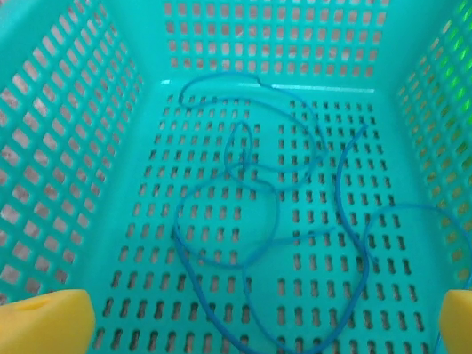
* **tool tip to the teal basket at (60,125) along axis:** 116mm
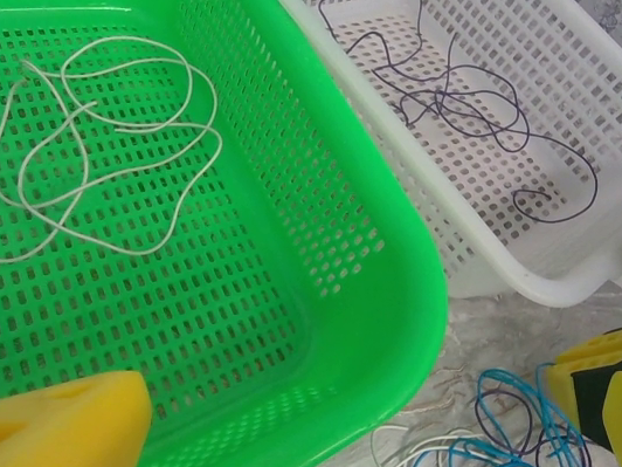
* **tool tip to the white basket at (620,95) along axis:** 324mm
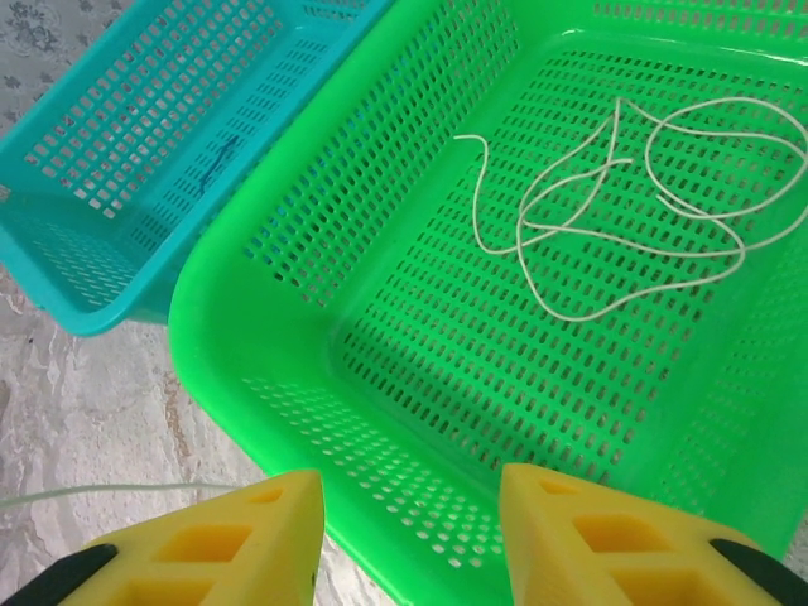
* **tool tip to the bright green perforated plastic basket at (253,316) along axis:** 173mm
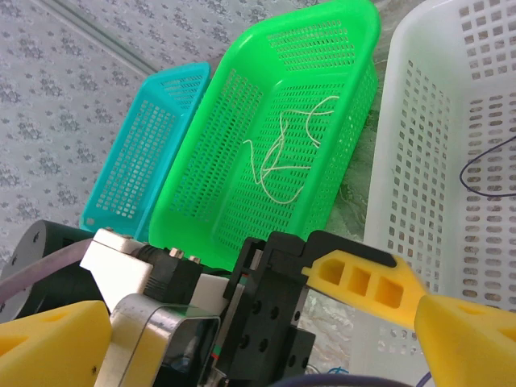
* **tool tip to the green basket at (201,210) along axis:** 378mm
